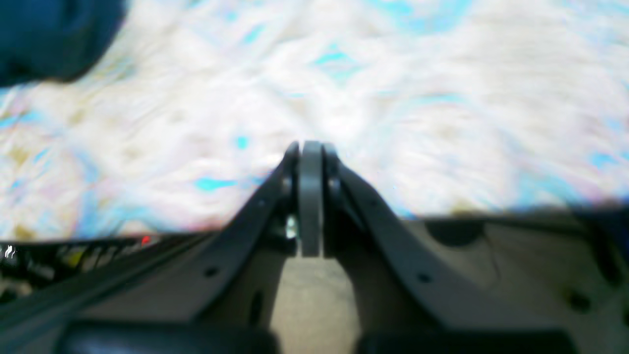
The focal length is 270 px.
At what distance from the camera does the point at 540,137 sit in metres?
0.168

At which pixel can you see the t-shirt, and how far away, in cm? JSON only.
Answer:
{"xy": [54, 34], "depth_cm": 14.2}

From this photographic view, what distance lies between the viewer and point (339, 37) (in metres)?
0.160

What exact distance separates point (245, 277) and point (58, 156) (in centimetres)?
15.4

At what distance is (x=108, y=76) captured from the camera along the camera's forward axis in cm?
14.9

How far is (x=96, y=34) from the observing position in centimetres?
14.8

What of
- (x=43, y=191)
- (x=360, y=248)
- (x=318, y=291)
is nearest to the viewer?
(x=360, y=248)

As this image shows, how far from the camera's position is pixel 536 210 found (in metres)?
0.166

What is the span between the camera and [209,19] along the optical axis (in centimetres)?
15.4

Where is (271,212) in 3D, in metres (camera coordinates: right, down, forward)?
(-0.013, 0.010, 0.081)

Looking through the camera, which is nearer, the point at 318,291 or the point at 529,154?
the point at 529,154

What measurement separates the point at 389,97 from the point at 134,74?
5.77 inches

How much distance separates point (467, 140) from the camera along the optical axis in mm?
164

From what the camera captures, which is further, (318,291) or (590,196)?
(318,291)

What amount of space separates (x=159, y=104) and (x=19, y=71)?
0.078 m

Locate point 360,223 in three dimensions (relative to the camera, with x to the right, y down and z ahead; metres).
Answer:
(0.013, 0.013, 0.078)

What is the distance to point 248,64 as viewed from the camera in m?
0.155

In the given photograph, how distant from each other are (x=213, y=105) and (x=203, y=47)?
0.034 meters
